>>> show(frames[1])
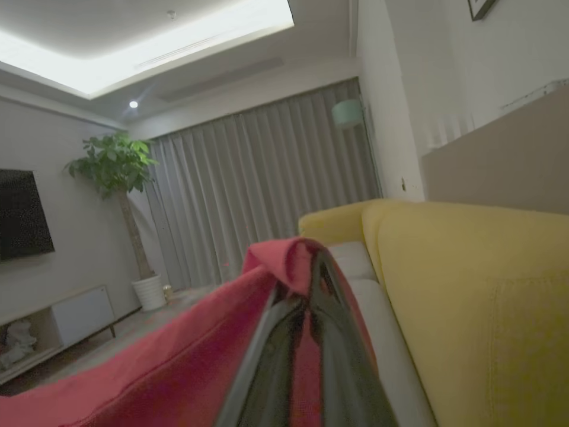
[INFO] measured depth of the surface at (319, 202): 368 centimeters.
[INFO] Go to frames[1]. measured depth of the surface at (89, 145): 329 centimeters.
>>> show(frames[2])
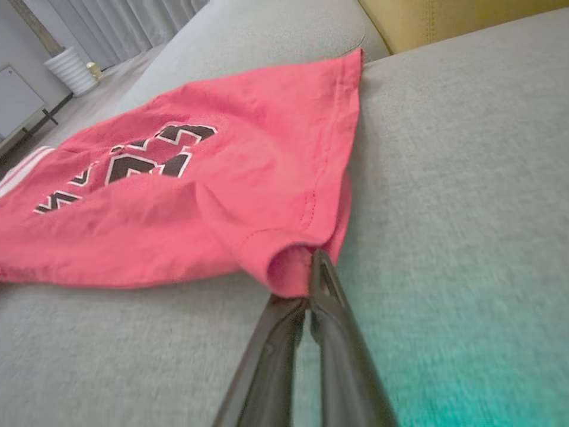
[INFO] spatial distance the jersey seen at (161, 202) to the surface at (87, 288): 7 centimeters.
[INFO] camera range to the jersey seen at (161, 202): 18 centimeters.
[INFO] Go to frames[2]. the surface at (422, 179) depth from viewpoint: 14 centimeters.
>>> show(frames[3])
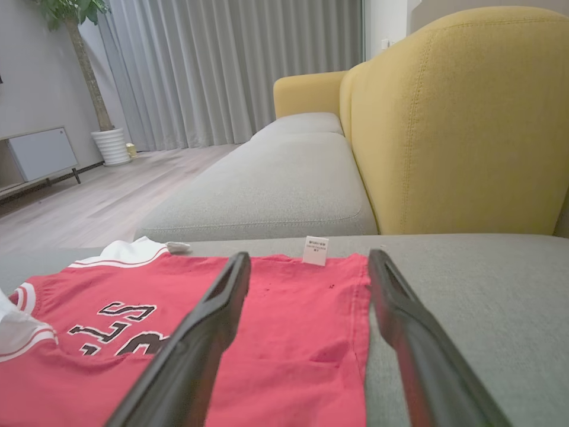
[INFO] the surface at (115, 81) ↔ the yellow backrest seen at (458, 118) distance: 439 centimeters.
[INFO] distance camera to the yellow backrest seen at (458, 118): 44 centimeters.
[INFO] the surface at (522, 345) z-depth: 22 centimeters.
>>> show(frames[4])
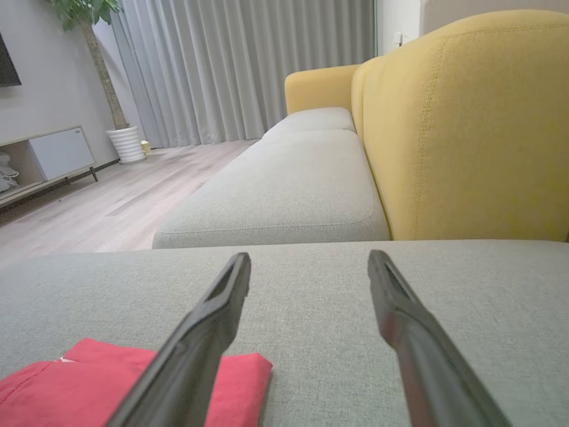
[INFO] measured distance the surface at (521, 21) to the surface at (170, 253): 65 centimeters.
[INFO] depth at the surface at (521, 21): 41 centimeters.
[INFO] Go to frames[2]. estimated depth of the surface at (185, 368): 12 centimeters.
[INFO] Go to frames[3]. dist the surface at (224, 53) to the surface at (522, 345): 397 centimeters.
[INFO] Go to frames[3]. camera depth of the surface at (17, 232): 175 centimeters.
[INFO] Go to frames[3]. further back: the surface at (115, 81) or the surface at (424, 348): The surface at (115, 81).
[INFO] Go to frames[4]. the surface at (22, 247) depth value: 163 centimeters.
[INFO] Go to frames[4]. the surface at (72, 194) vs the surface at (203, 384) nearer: The surface at (203, 384).
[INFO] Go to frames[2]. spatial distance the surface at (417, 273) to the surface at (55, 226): 24 centimeters.
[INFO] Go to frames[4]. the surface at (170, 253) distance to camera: 52 centimeters.
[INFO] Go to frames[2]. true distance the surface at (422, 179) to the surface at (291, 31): 47 centimeters.
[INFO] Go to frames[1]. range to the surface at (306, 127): 367 centimeters.
